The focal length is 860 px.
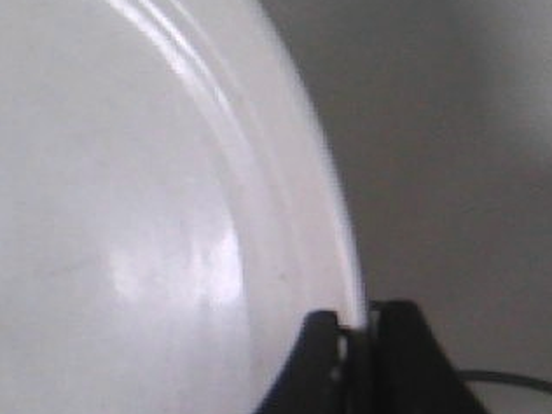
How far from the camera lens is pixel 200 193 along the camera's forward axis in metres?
0.140

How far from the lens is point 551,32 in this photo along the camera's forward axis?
0.626ft

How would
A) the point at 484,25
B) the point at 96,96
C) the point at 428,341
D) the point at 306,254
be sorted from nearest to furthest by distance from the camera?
the point at 428,341 → the point at 306,254 → the point at 96,96 → the point at 484,25

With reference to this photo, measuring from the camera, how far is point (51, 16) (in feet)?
0.476

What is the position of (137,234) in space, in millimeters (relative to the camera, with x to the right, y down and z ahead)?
(-23, 4, 146)

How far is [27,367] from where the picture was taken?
0.516 ft

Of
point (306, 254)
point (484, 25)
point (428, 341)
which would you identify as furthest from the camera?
point (484, 25)

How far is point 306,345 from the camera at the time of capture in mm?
102

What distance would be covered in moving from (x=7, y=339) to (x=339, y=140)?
9.1 cm

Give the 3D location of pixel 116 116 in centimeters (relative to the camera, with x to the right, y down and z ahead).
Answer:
(-2.6, -1.5, 14.4)

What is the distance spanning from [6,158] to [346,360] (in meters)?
0.080

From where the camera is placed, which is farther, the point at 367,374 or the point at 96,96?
the point at 96,96

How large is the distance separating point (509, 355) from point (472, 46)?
0.071 meters

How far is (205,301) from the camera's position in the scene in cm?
14.2

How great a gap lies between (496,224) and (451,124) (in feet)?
0.085

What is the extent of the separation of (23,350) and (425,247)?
0.294 ft

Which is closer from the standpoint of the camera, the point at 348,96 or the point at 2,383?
the point at 2,383

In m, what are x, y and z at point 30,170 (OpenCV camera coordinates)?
(-0.042, -0.006, 0.152)

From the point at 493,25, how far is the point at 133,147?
9.7 centimetres

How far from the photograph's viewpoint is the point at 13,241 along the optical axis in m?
0.156

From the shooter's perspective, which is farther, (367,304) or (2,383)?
(2,383)

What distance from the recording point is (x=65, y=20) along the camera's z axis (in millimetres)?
144

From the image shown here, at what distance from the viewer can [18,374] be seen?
158mm
